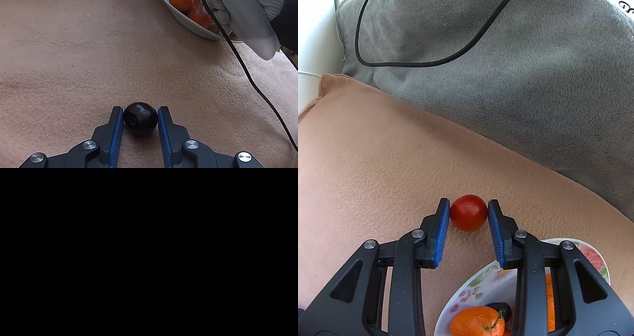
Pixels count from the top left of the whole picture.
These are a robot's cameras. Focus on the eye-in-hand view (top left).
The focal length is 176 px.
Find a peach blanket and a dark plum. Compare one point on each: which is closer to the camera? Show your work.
Peach blanket: pixel (30, 48), depth ≈ 14.5 cm
Dark plum: pixel (140, 123), depth ≈ 11.6 cm
Compare the depths: 11.6 < 14.5
Answer: dark plum
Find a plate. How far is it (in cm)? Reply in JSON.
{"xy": [181, 17], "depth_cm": 23.4}
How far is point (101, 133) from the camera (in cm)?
9.1
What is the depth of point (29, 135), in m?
0.095
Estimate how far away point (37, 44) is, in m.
0.151
